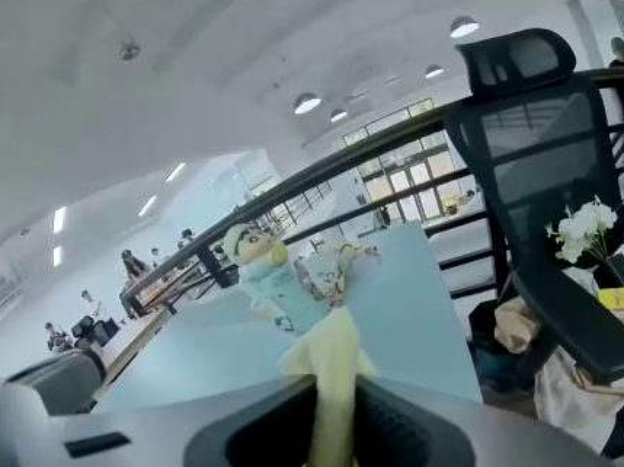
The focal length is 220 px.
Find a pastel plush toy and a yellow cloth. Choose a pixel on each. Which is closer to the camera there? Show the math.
Pastel plush toy: pixel (271, 282), depth ~ 31.0 cm
Yellow cloth: pixel (329, 352), depth ~ 10.2 cm
Comparison: 10.2 < 31.0
Closer to the camera: yellow cloth
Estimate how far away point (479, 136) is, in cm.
43.9
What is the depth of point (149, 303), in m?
1.776
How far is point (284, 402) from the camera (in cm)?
7.3
